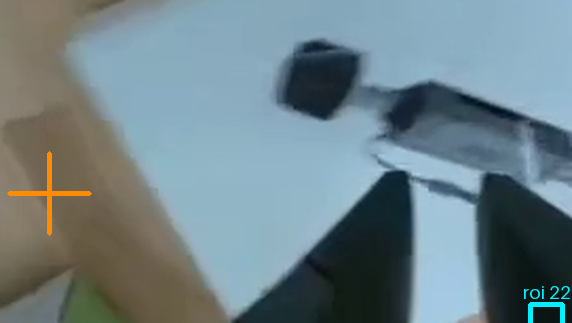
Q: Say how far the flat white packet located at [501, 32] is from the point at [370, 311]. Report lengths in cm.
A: About 7.4 centimeters
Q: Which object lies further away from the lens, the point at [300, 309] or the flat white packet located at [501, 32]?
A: The flat white packet located at [501, 32]
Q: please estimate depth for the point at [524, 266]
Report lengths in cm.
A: About 7.9 centimeters
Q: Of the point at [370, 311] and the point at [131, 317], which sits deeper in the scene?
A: The point at [131, 317]
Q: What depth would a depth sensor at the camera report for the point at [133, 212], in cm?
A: About 14.7 centimeters
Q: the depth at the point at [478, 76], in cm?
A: About 12.5 centimeters
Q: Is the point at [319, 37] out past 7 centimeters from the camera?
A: Yes
